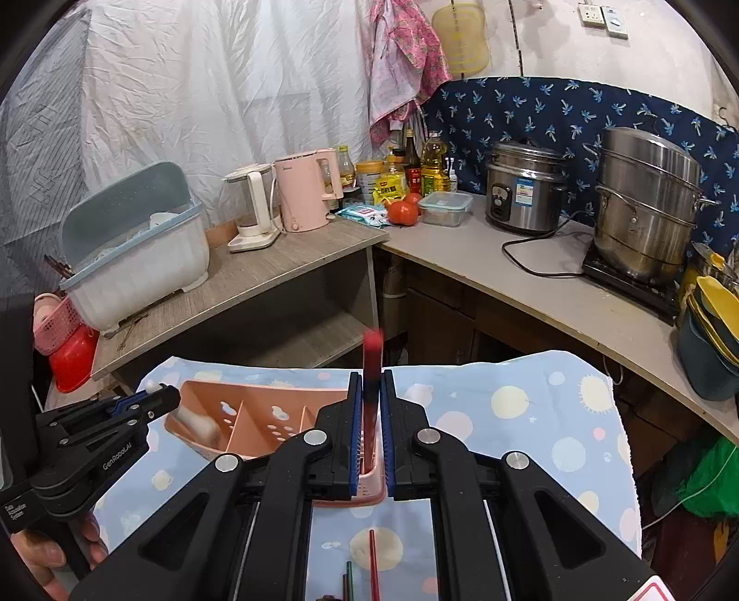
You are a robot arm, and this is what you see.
In camera coordinates, the surface at <149, 245> has a depth of 45.9 centimeters.
The distance separating the surface at <160, 288> and the surface at <149, 245> is roughly 10.9 centimeters.
The z-distance from the camera to the surface at <196, 422> is 21.3 centimeters.
